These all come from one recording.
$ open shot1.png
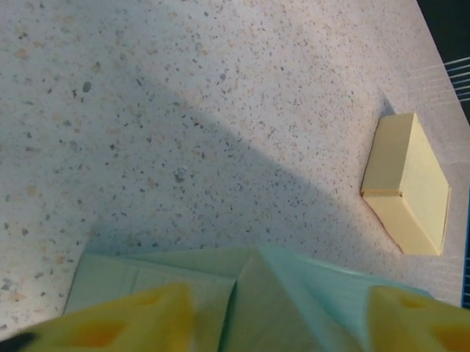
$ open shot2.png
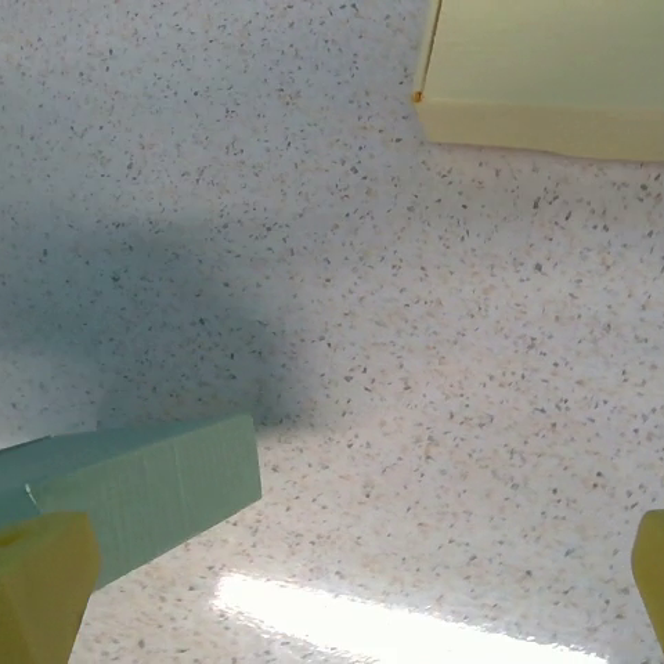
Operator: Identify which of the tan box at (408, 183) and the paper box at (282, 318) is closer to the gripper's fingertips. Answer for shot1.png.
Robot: the paper box
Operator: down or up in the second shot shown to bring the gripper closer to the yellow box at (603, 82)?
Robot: up
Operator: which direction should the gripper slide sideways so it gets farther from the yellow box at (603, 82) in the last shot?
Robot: left
